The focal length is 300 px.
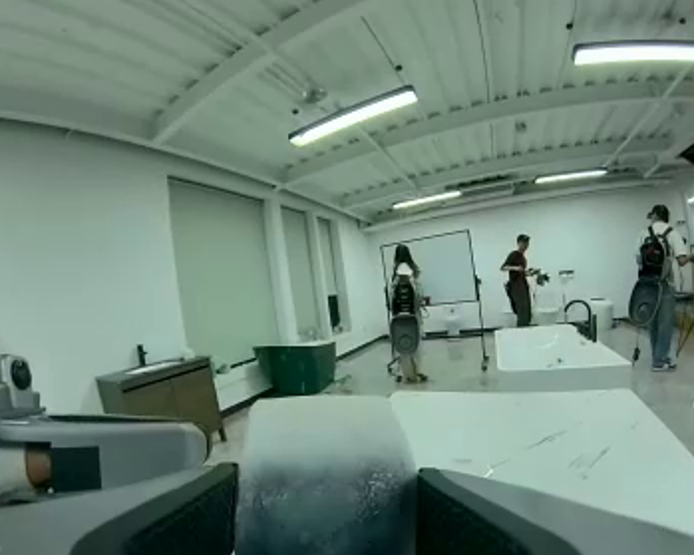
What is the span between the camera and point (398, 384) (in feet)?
10.475

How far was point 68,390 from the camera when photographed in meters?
1.536

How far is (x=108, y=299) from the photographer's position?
196.6cm

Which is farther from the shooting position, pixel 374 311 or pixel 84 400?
pixel 374 311

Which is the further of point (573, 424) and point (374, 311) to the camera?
point (374, 311)

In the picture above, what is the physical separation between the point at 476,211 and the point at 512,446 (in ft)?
16.778

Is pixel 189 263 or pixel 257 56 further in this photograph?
pixel 189 263

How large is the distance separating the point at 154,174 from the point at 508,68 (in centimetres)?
334.7

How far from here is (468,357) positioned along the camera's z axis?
3.925 m

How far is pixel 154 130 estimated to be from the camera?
2.286 meters

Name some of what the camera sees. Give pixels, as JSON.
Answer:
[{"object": "hall", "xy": [520, 281]}, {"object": "small grey-white block", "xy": [325, 502]}]

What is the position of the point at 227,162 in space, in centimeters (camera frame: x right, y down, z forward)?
(-128.5, -129.3, 312.1)

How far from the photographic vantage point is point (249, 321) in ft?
11.374

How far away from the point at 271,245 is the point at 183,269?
138.1cm

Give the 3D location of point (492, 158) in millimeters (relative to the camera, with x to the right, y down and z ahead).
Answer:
(2177, -1840, 4272)

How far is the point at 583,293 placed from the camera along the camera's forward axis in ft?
13.979

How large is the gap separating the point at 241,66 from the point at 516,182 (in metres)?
4.363

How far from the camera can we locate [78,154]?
1884 millimetres
